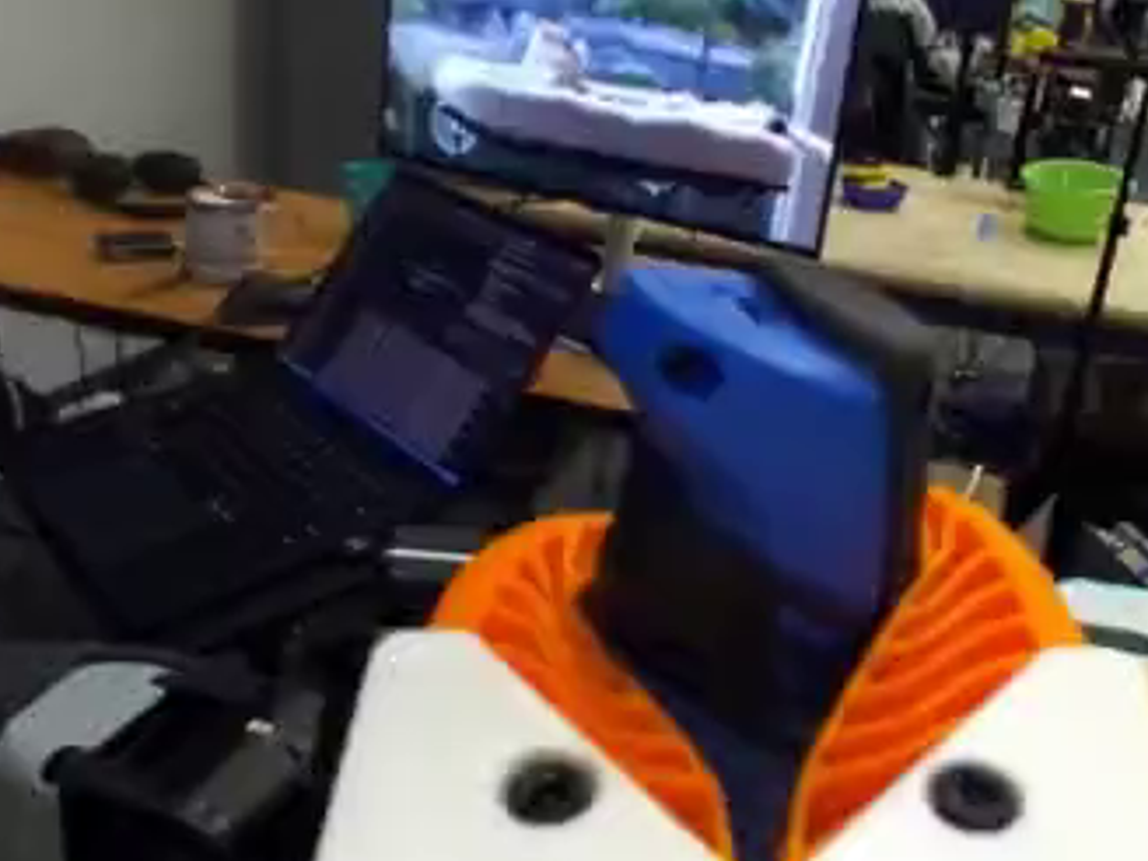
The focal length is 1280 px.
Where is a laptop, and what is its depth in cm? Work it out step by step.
Location: (232, 484)
Edge pixels: (75, 577), (565, 239)
Size in pixels = √((565 − 75)² + (577 − 239)²) = 595 px
Actual size ≈ 41.9 cm
Distance from the camera = focal length × actual size / size in pixels = 1280 × 41.9 / 595 = 90.1 cm
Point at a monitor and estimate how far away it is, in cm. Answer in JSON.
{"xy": [621, 36], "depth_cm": 156.8}
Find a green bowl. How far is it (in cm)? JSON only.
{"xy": [1072, 187], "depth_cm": 258.9}
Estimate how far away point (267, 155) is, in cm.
356.8
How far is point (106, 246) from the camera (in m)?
1.777
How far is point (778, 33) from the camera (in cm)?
148.6
